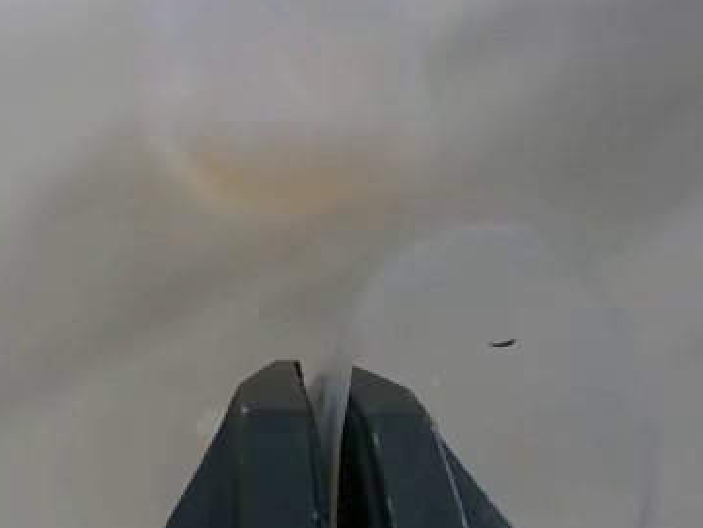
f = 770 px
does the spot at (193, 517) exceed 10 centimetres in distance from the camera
No
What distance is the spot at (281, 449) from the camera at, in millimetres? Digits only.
69
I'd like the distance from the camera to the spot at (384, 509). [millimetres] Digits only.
66
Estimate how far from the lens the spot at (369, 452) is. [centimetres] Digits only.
7.3
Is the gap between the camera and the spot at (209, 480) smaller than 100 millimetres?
Yes
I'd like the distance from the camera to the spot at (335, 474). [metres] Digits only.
0.078
